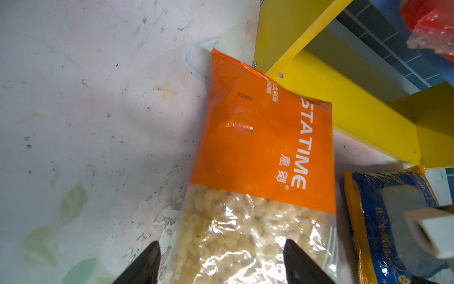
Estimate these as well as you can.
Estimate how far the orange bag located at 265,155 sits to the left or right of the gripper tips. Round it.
Right by 5 centimeters.
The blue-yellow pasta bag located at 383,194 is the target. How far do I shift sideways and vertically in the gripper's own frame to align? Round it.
Right by 26 centimeters, then down by 7 centimeters.
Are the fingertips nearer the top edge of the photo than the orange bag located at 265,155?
No.
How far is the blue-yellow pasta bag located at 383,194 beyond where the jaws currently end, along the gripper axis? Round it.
13 centimeters.
